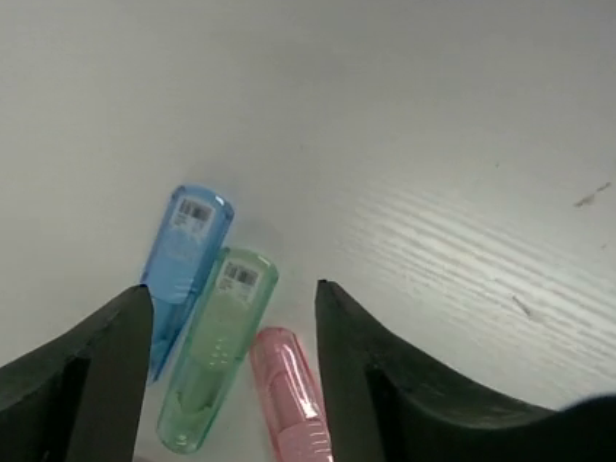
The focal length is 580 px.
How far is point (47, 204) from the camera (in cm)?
25.6
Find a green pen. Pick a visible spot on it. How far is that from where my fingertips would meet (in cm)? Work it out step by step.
Where the fingertips would meet: at (233, 296), depth ≈ 14.9 cm
Green pen: at (242, 282), depth ≈ 23.2 cm
Forward = object depth - fingertip depth = 23.2 - 14.9 = 8.3 cm
Right of the fingertips ≈ 0.1 cm
Down from the fingertips ≈ 0.5 cm
Total distance = √(forward² + right² + down²) = √(8.3² + 0.1² + 0.5²) = 8.3 cm
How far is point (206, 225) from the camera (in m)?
0.24
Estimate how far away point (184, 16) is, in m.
0.27
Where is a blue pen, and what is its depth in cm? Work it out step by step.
Position in the image: (197, 220)
Opposite edges: (144, 270), (199, 293)
Size in pixels = √((199 - 144)² + (293 - 270)²) = 60 px
Actual size ≈ 2.5 cm
Depth = focal length · actual size / size in pixels = 580 · 2.5 / 60 = 24.2 cm
